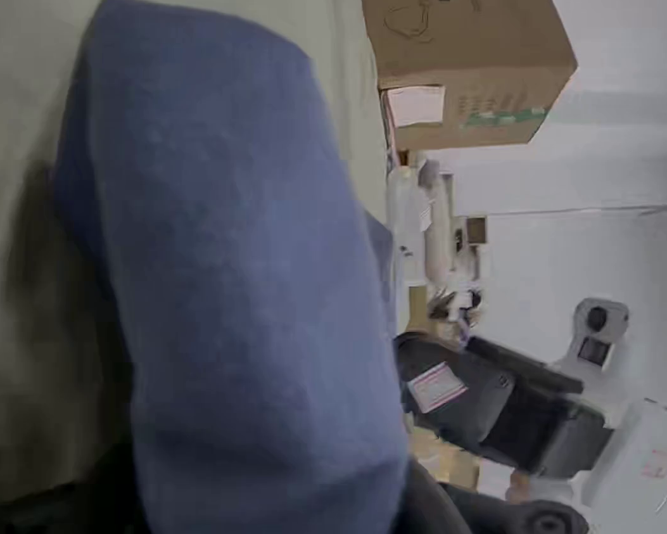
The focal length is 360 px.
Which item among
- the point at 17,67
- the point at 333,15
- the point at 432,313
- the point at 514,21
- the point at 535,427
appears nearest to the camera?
the point at 17,67

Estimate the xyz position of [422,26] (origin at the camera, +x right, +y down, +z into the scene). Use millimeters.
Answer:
(236, -547, 712)

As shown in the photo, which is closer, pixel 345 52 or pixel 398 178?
pixel 345 52

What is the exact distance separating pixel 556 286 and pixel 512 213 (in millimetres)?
780

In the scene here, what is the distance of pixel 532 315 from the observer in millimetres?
2993

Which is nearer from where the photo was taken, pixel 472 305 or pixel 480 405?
pixel 480 405

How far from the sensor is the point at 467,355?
0.151 m

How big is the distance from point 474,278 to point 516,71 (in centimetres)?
259.5

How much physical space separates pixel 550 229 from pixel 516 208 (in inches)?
15.40

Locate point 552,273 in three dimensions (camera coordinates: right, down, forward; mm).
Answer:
(2009, 91, 2956)

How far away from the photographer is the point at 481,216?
3.064m

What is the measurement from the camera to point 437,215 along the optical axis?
1255mm

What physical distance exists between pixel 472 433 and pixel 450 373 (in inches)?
1.21

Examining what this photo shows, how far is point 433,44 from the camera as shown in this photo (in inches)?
27.88

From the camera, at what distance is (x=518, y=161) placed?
9.663 feet

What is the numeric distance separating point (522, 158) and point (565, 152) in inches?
16.20

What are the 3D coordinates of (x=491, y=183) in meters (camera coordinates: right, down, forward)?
(1.435, -0.708, 3.010)

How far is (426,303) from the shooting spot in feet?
5.667

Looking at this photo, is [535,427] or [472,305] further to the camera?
[472,305]

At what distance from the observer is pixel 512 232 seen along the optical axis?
3.043m

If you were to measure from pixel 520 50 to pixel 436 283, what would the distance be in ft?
2.901

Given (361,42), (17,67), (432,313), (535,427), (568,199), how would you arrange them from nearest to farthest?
(17,67), (535,427), (361,42), (432,313), (568,199)

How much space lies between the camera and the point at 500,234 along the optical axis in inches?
120.87
